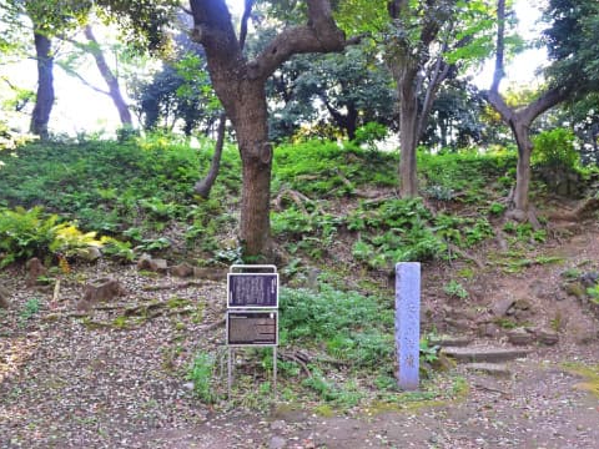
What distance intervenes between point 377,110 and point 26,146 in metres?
10.5

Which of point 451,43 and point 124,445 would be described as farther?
point 451,43

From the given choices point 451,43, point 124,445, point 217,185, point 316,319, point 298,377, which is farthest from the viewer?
point 217,185

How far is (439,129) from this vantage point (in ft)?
63.4

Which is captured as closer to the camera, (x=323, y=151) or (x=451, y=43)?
(x=451, y=43)

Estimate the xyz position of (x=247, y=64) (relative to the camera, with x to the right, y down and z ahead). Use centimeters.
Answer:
(-86, -268, 910)

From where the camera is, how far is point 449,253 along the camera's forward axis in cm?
1103

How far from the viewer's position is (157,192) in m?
12.6

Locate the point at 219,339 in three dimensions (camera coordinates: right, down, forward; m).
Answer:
(-1.07, 1.55, 7.35)

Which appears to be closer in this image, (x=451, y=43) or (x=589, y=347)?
(x=589, y=347)

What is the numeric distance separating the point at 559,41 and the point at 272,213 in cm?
801

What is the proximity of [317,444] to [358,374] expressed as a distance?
1879 mm

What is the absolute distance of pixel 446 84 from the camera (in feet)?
58.9

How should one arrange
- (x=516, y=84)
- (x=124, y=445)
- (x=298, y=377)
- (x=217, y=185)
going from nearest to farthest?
(x=124, y=445), (x=298, y=377), (x=217, y=185), (x=516, y=84)

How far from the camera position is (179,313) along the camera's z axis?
8.17 metres

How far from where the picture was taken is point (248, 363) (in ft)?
22.0

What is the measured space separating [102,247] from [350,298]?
15.0 ft

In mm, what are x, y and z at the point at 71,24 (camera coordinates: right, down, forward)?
(-3862, -3411, 9496)

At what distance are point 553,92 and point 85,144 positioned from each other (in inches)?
476

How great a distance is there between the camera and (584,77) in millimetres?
11783

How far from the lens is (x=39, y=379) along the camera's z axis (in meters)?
6.37

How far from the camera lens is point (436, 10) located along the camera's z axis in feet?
32.0

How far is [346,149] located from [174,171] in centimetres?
494
